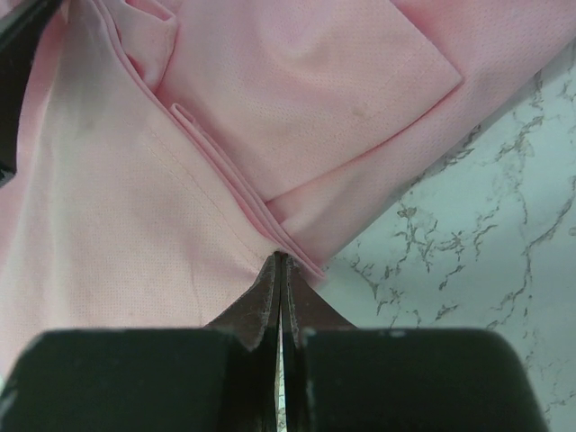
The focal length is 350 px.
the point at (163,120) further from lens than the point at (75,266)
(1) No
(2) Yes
1
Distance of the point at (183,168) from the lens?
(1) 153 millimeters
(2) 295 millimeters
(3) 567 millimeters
1
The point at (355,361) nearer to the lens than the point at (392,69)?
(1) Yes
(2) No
1
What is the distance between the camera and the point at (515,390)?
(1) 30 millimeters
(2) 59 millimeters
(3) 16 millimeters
1
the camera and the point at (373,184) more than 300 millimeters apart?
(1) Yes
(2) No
2
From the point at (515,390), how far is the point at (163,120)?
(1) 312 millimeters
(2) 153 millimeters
2
